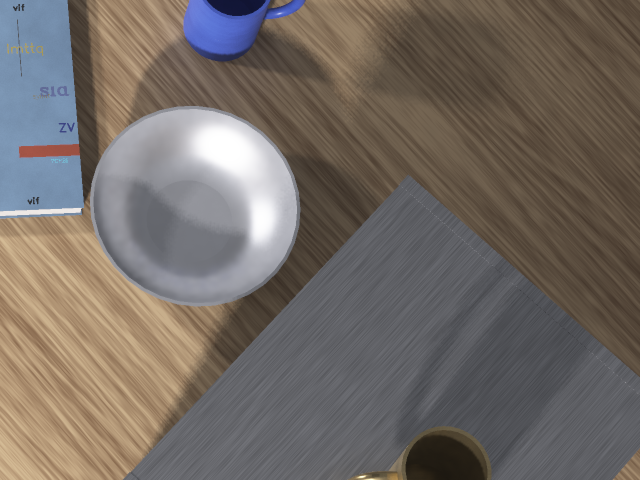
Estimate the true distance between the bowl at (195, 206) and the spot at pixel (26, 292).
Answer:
It comes to 0.6 feet.
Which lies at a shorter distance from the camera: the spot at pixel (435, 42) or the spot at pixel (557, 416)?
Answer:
That's the spot at pixel (557, 416).
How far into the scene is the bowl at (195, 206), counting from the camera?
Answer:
Approximately 8.7 feet.
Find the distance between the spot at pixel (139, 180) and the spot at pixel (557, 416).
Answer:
I'd say 1.6 feet.
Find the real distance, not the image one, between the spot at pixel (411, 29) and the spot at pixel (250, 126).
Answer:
It's about 0.7 feet.
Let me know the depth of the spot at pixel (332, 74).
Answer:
The camera is 8.9 feet from the spot at pixel (332, 74).
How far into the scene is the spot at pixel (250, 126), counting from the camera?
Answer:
About 8.7 feet.
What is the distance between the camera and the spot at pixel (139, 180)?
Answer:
8.7 feet, roughly.
